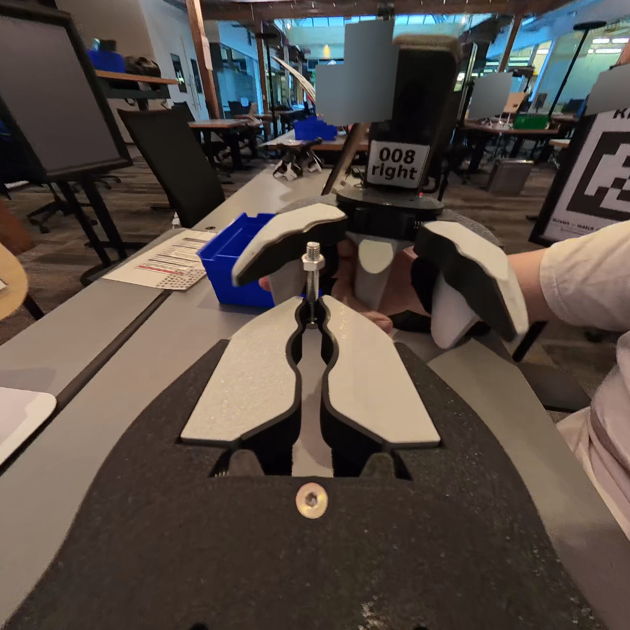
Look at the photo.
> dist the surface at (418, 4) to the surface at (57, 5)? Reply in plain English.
264.1 inches or so.
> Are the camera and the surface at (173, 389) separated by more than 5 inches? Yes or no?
no
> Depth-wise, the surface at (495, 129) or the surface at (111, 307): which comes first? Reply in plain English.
The surface at (111, 307), it seems.
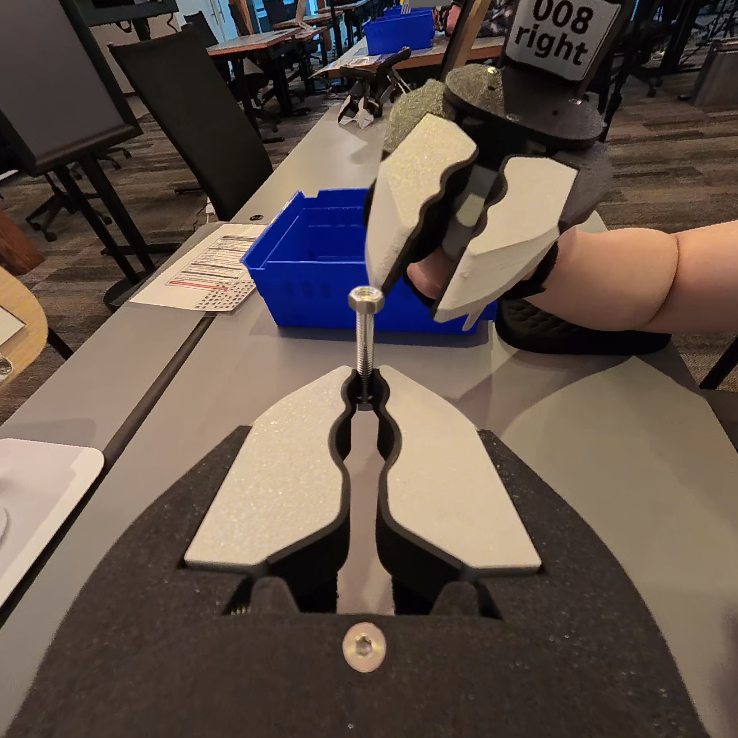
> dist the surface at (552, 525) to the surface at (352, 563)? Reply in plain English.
9.6 inches or so.
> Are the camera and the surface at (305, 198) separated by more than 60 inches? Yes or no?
no
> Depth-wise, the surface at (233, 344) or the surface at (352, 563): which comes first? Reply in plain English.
The surface at (352, 563), it seems.
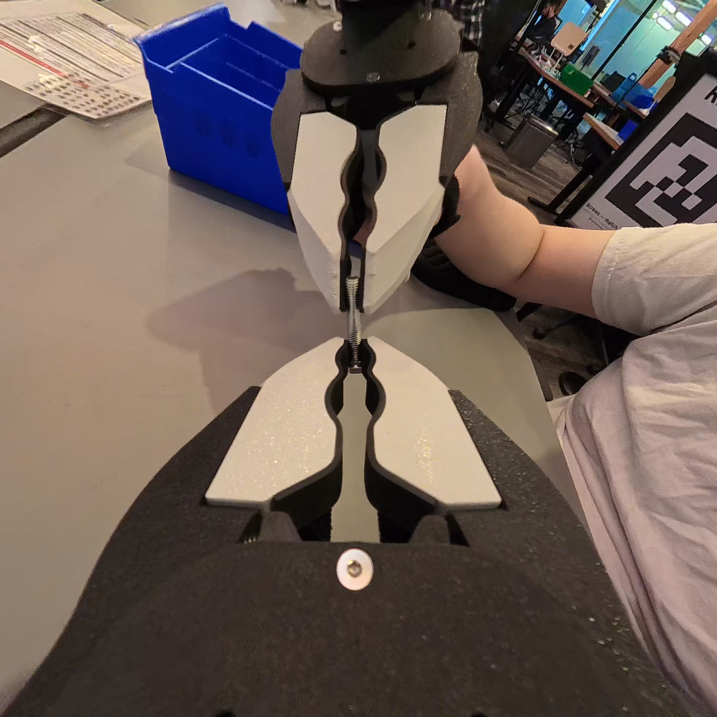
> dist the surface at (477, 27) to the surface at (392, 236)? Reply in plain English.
88.9 inches or so.
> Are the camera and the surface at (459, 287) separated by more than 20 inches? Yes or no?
no
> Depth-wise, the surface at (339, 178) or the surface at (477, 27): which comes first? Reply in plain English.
The surface at (339, 178), it seems.
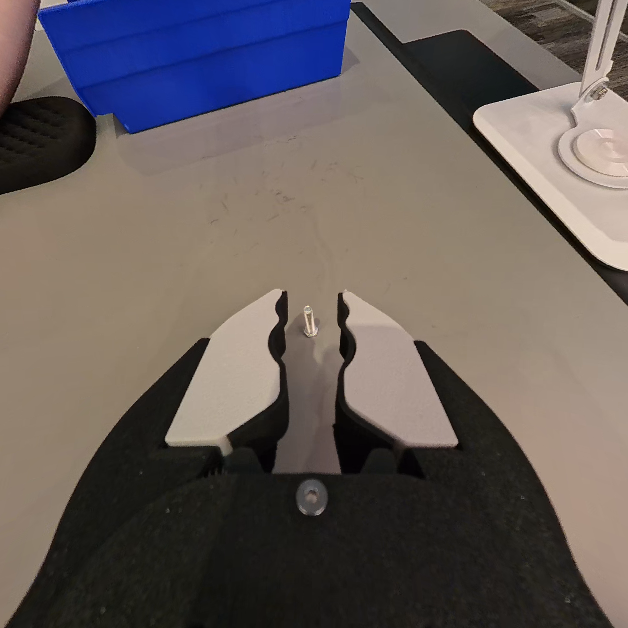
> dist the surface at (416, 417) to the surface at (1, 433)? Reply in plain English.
10.6 inches or so.
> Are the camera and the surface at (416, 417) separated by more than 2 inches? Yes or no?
yes
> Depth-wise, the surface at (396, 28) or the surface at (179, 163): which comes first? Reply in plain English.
The surface at (179, 163), it seems.
